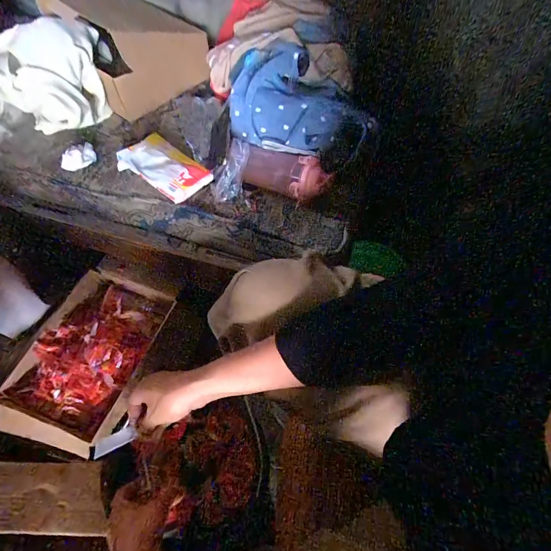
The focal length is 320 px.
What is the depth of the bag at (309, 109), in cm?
62.3
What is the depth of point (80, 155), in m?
0.656
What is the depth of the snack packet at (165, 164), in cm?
63.4
